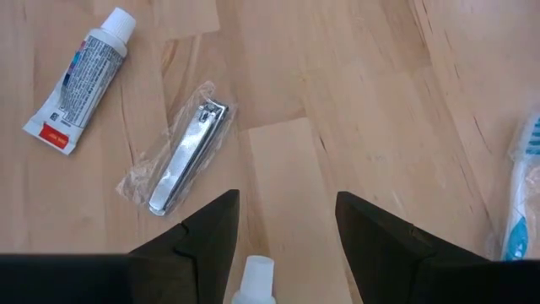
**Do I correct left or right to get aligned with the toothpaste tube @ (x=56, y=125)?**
Left.

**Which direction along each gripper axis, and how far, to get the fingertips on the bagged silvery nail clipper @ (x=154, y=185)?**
Left: 82 mm; down: 23 mm; forward: 59 mm.

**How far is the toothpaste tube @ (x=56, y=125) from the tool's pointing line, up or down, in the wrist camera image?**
Up: 11 mm.

